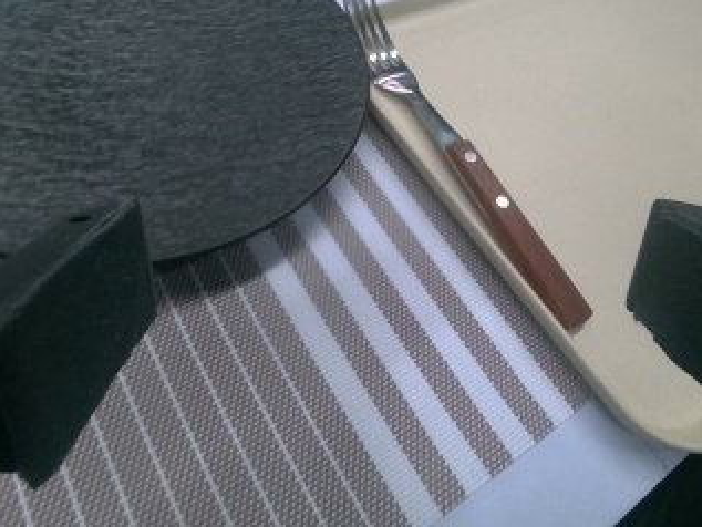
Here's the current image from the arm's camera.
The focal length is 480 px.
- real distance the plate at [180, 102] to the striped placemat at [346, 377]: 14.5 centimeters
- the reddish wooden handle at [525, 249] span across: 1.5 centimeters
- longest side of the reddish wooden handle at [525, 249]: 9.8 centimeters
- real distance the reddish wooden handle at [525, 249] to the tray at [632, 100]: 14.4 centimeters
